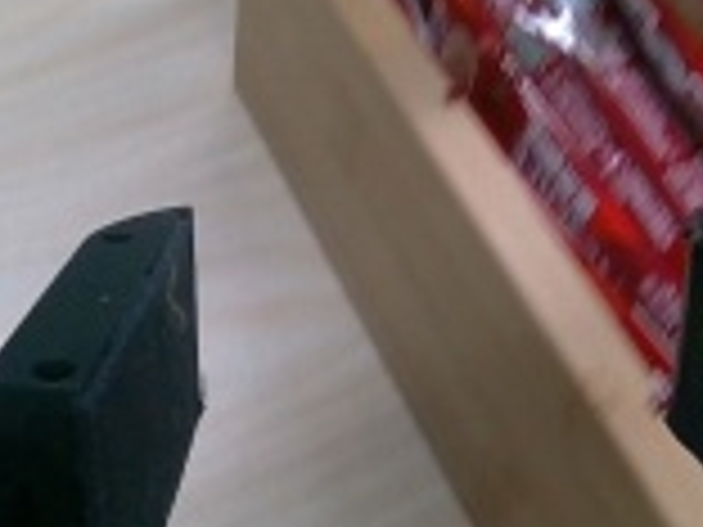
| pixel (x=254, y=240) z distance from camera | 25.4 cm |
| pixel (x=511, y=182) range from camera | 17.8 cm |
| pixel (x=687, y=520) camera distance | 14.8 cm |
